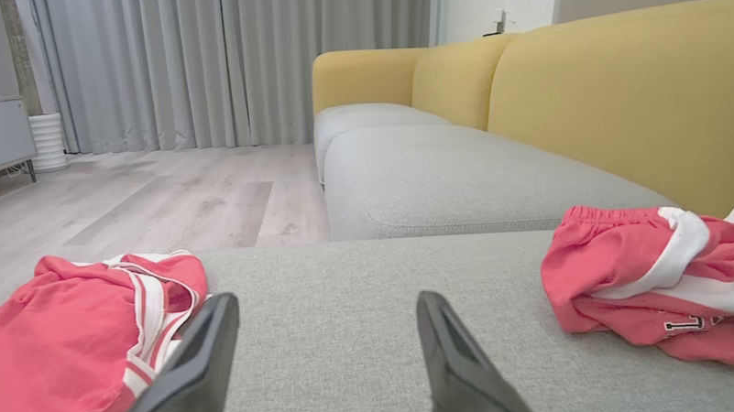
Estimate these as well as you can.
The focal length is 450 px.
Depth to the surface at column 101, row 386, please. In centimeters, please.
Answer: 23.2
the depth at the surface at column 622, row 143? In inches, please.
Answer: 40.8
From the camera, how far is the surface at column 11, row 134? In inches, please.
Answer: 94.8
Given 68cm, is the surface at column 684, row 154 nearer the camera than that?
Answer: No.
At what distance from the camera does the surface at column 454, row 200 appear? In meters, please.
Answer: 0.766
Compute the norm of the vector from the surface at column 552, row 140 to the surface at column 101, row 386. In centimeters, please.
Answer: 132.4
